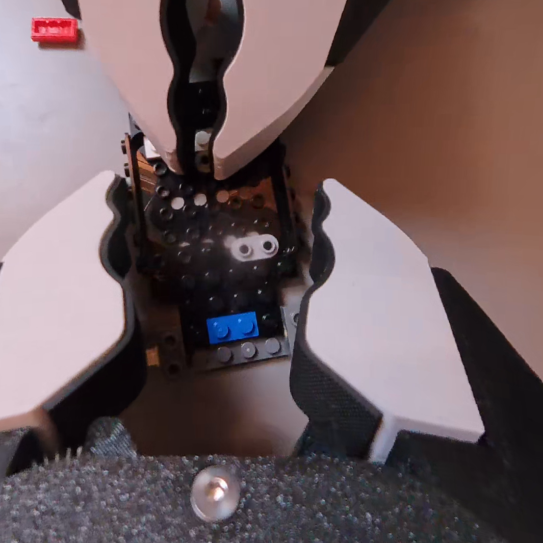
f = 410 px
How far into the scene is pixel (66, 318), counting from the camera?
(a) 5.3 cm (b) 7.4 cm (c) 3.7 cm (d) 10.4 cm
(b)
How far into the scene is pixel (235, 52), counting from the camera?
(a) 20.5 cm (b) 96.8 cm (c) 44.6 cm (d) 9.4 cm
(d)
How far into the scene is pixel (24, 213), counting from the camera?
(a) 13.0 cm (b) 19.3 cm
(a)
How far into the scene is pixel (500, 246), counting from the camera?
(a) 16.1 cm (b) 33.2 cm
(a)
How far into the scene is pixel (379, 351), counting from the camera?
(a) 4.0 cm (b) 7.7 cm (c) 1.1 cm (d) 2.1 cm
(b)
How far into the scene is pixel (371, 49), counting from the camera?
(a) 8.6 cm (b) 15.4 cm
(b)
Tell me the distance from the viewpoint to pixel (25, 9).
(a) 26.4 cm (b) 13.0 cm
(b)
